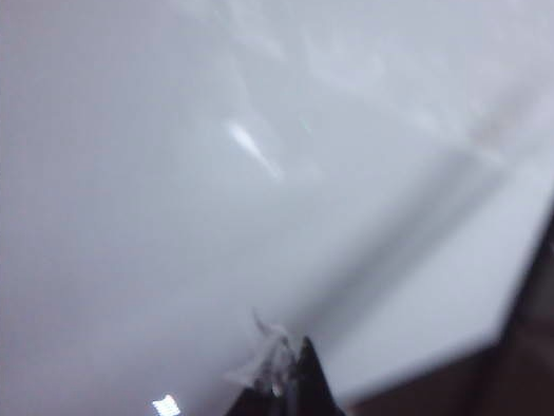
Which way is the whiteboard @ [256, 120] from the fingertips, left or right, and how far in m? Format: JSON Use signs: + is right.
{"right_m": -0.060}

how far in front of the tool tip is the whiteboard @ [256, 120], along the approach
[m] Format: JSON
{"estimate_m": 0.292}

